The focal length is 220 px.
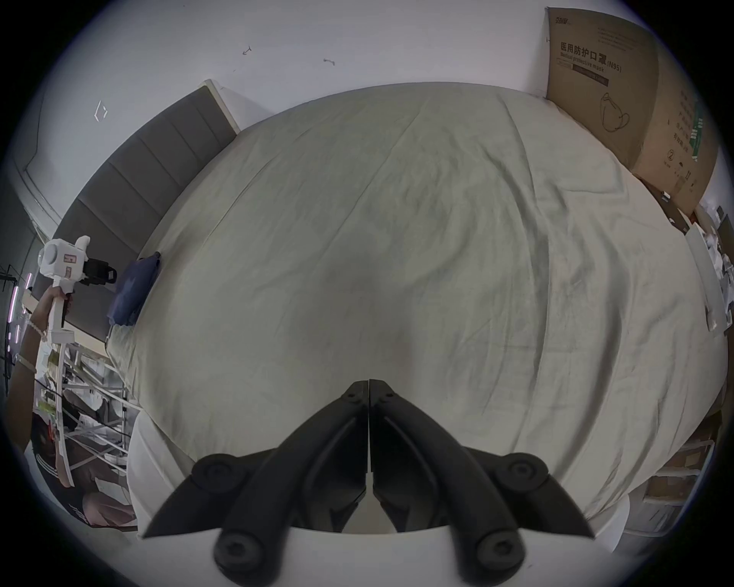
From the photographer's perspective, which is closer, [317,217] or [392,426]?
[392,426]

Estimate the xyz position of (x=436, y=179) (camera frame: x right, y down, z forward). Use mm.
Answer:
(89, -147, 245)

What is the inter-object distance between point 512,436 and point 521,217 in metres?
0.217

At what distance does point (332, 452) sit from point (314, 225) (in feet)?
0.798

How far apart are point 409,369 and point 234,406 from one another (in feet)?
0.578

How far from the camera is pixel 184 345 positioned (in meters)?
0.222

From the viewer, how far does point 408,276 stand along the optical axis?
193 millimetres

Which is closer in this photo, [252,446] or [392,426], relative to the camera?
[392,426]

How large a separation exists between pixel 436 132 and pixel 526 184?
19.6 centimetres

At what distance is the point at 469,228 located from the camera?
0.202 m

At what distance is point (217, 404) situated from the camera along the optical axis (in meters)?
0.178

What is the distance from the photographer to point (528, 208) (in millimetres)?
196

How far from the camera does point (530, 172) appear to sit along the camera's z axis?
22.2 cm

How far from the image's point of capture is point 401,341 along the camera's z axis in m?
0.170

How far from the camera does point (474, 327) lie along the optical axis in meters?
0.160

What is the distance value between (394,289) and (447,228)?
0.290ft

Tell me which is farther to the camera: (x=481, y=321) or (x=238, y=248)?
(x=238, y=248)

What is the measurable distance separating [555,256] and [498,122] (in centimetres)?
36.2

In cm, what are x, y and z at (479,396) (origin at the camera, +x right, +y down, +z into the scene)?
(8.4, 7.7, 13.6)

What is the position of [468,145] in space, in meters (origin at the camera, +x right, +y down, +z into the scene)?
(0.165, -0.240, 0.273)

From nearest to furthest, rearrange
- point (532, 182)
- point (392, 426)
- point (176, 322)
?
point (392, 426), point (532, 182), point (176, 322)

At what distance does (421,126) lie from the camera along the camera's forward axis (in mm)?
330

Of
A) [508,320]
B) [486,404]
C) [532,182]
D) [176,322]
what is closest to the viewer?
[486,404]
